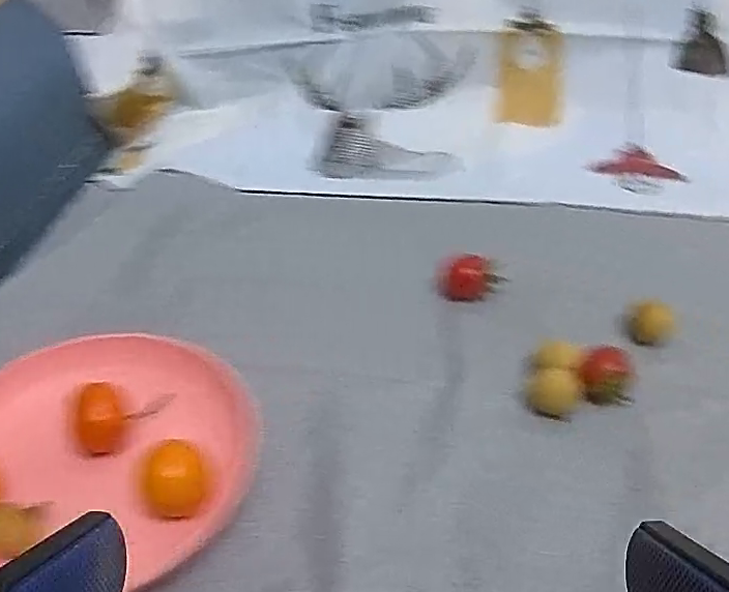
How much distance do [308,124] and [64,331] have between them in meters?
0.32

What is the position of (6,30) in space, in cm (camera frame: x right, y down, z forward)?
(-33.8, -25.5, 65.1)

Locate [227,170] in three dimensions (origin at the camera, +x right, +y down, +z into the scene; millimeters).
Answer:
(-122, -112, 679)

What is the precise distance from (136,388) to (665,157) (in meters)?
0.47

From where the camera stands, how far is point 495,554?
34.4 cm

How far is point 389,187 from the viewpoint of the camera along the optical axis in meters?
0.64

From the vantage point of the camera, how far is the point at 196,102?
0.77 m

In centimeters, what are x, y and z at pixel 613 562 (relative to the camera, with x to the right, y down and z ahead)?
(11.6, 12.3, 33.2)

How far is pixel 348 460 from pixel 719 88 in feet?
1.67

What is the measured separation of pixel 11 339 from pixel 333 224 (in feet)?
0.84

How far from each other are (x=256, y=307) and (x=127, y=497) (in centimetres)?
17.6

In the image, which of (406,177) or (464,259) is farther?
(406,177)

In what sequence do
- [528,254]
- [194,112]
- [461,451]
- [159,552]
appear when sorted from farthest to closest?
[194,112] > [528,254] > [461,451] > [159,552]

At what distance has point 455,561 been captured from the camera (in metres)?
0.34

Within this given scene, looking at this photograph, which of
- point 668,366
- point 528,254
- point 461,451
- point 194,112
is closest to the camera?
point 461,451

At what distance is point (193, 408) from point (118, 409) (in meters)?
0.04

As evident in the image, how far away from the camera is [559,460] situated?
0.39 metres

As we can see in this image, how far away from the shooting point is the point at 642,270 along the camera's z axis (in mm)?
516

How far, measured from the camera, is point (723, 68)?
25.92 inches

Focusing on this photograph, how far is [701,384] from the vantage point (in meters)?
0.42

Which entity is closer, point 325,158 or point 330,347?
point 330,347

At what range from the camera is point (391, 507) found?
14.76 inches

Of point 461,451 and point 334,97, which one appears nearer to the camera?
point 461,451
